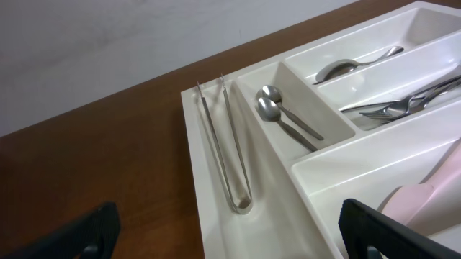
Question: In the direction the gripper is pointing, how far off is the tray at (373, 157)?
[a] 8 cm
[b] 14 cm
Answer: b

Question: How far must I push the gripper forward so the fingertips line up with the fork at (396, 108)?
[a] 82 cm
[b] 21 cm
[c] 11 cm
[d] 42 cm
Answer: b

Question: distance from fingertips to the steel spoon at (341, 67)?
[a] 17 cm
[b] 37 cm
Answer: b

Question: Where's the tray relative to the claw, left or right?
[a] right
[b] left
Answer: a

